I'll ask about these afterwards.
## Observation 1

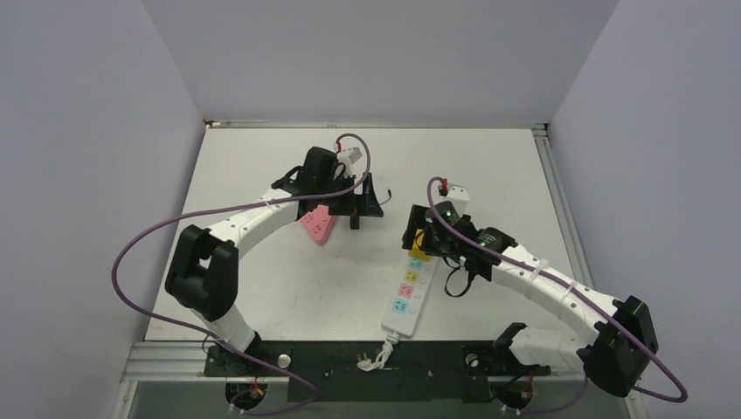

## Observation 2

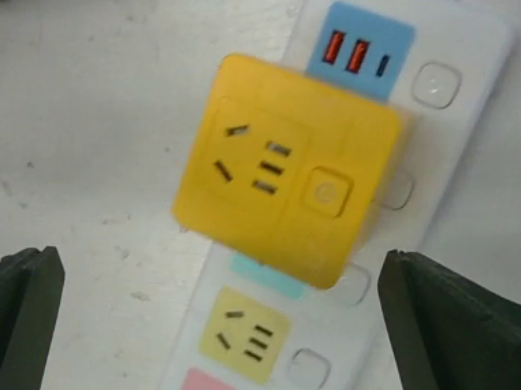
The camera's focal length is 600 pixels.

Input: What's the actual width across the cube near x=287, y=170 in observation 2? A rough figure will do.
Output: 2 inches
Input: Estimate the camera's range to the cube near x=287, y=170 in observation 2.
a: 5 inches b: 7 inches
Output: b: 7 inches
